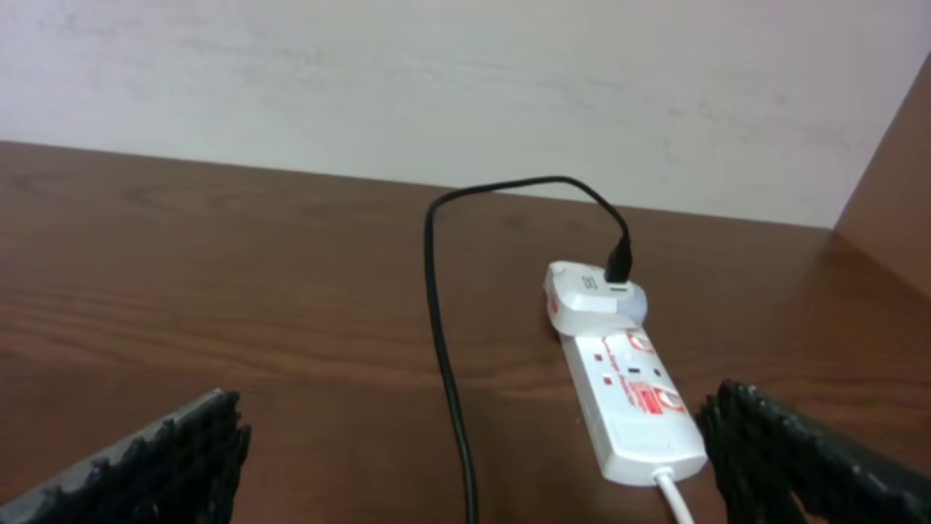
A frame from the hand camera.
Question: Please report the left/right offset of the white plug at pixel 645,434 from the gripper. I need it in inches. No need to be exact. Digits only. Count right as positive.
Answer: +4

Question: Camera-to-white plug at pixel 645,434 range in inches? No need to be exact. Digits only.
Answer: 11

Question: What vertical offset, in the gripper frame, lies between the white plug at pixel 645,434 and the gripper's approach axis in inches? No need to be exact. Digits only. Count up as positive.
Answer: -5

